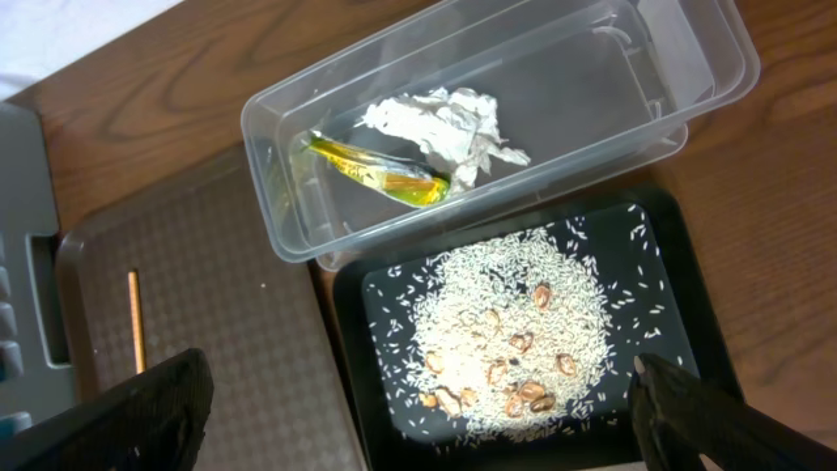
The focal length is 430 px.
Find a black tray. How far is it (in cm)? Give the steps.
Location: (402, 449)
Edge pixels: (351, 397), (709, 304)
Span in the image = √((709 - 351)² + (397 - 304)²) = 370 px
Actual span ≈ 29.4 cm
Distance from the camera = focal length × actual span / span in the image = 430 × 29.4 / 370 = 34.2 cm
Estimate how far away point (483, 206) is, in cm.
35.4
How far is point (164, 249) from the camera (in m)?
0.448
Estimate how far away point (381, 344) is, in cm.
38.0
